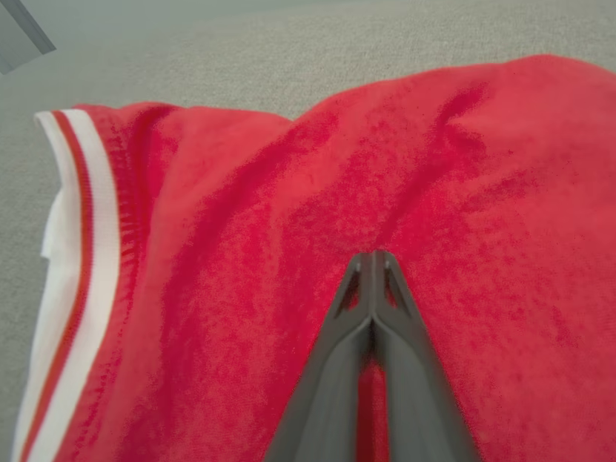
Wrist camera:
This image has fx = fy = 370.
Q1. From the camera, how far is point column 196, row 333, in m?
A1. I'd say 0.110 m.

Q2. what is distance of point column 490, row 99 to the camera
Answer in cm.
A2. Around 13.3 cm.

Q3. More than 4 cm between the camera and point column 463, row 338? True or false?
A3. true

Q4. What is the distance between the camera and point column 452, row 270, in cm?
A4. 10.5 cm.

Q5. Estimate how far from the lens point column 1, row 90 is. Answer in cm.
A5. Maybe 40.5 cm.

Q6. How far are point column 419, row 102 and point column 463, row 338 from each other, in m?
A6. Approximately 0.085 m.

